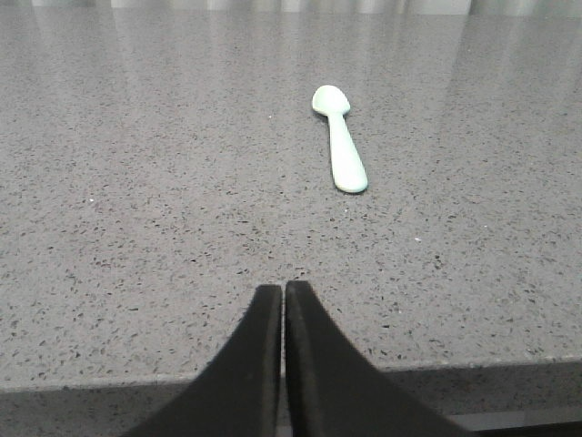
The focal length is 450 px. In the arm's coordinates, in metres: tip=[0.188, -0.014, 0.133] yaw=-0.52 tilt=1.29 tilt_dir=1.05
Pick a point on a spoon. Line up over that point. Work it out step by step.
Spoon: at (330, 102)
Spot straight below the gripper: (272, 434)
Error right in the picture ≈ 0.050 m
Error up in the picture ≈ 0.283 m
Picture right, in the arm's axes = (cos(yaw), sin(yaw)) = (cos(-0.52), sin(-0.52)) = (0.868, -0.497)
Picture up, in the arm's axes = (-sin(yaw), cos(yaw)) = (0.497, 0.868)
Move = error right · picture right + error up · picture up = 0.050 · (0.868, -0.497) + 0.283 · (0.497, 0.868) = (0.184, 0.221) m
Goal = tip + move = (0.188, -0.014) + (0.184, 0.221) = (0.372, 0.207) m
Distance to move = √(0.184² + 0.221²) = 0.288 m
Lined up to begin with (within 0.02 m)? 0.288 ≥ 0.02, so no
